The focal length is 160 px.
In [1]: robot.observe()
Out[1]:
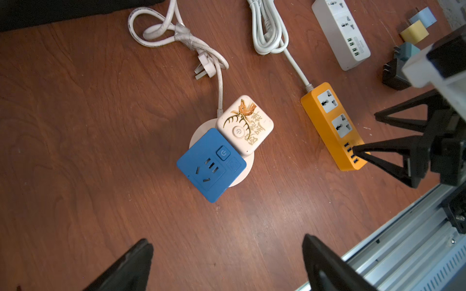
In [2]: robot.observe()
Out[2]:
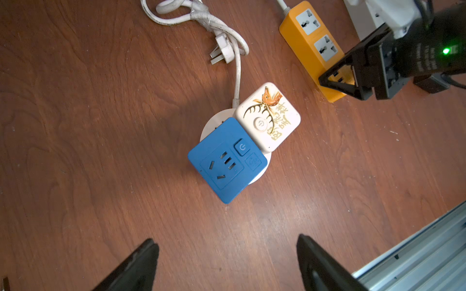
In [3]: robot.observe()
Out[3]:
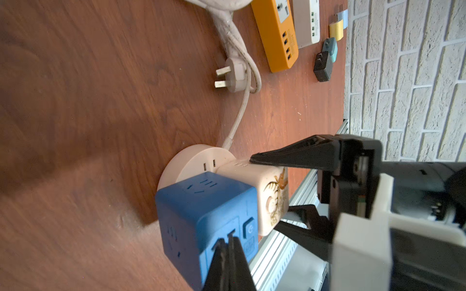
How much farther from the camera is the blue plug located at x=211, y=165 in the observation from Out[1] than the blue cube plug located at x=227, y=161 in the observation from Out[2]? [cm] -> 2.8 cm
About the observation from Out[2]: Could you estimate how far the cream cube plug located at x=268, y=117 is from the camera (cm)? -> About 16.9 cm
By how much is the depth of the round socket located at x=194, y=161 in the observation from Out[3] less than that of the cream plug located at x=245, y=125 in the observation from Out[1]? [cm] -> 3.9 cm
